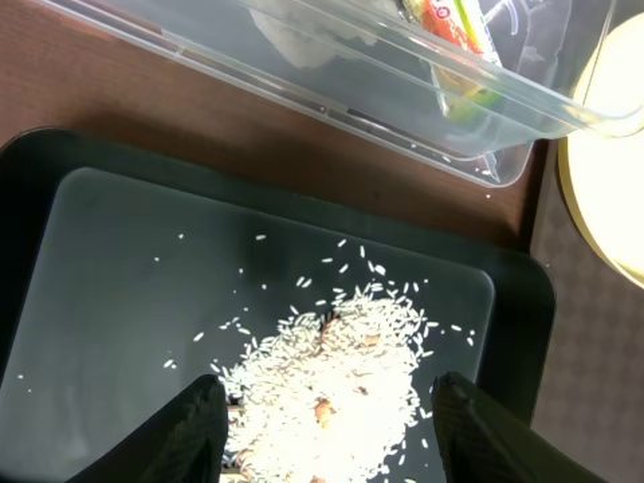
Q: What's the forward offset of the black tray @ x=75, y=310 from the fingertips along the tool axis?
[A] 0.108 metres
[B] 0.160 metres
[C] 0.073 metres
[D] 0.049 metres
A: A
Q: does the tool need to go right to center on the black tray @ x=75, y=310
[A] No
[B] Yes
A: A
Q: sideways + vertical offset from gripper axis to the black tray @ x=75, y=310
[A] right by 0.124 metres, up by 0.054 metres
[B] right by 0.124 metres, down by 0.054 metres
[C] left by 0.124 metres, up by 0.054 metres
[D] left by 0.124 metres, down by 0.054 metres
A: D
